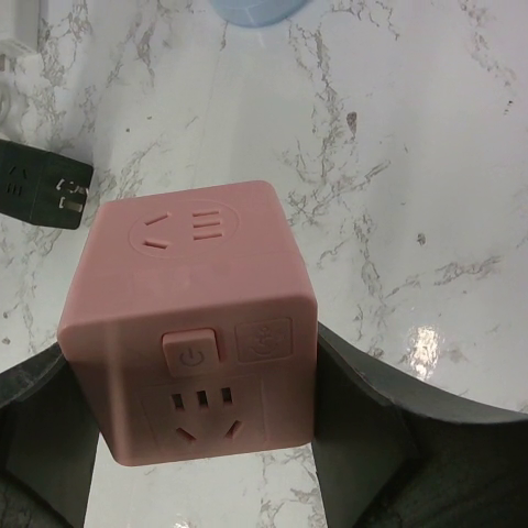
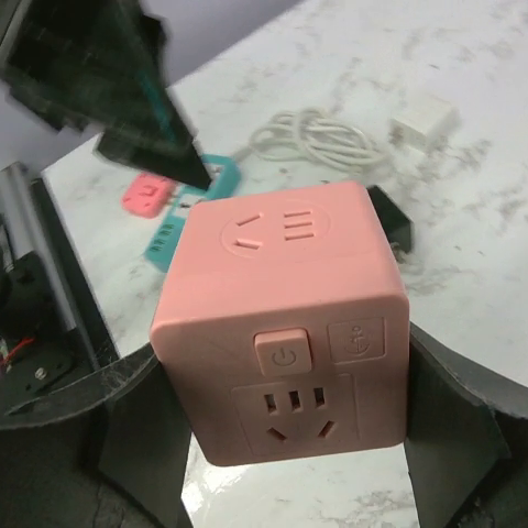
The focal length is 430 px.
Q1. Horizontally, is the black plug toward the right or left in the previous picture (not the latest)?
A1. left

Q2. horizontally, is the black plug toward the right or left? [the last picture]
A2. right

